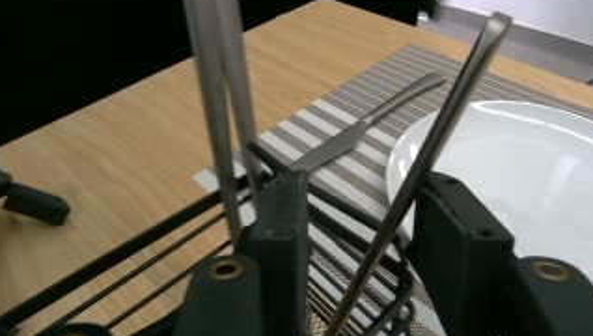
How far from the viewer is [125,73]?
1.160m

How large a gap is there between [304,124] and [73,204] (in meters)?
0.207

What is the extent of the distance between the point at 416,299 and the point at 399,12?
138.2 cm

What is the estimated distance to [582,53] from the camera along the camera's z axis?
1470 millimetres

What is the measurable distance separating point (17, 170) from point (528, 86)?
490 mm

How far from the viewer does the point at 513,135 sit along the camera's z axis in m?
0.330

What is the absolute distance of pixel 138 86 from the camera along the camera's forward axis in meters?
0.472

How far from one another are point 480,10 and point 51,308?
75.11 inches

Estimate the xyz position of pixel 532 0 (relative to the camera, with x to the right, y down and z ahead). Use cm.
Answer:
(92.4, -65.4, 152.9)

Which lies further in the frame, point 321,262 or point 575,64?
point 575,64

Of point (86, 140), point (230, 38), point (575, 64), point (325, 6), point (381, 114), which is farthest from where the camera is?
point (575, 64)

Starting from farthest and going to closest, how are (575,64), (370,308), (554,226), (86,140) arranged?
(575,64)
(86,140)
(554,226)
(370,308)

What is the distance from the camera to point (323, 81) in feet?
1.436

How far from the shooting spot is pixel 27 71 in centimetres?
101.9

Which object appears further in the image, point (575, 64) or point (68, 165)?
point (575, 64)

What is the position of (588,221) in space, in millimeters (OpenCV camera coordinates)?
(202, 37, 263)

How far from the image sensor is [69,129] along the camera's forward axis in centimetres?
42.4

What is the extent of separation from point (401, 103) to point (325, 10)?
25.1 centimetres

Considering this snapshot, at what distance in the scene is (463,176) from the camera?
0.307 m

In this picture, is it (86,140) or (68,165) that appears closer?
(68,165)

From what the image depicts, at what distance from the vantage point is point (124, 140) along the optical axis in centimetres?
39.9

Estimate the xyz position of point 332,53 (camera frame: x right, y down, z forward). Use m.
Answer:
(0.044, -0.135, 0.481)

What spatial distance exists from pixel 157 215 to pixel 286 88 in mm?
192
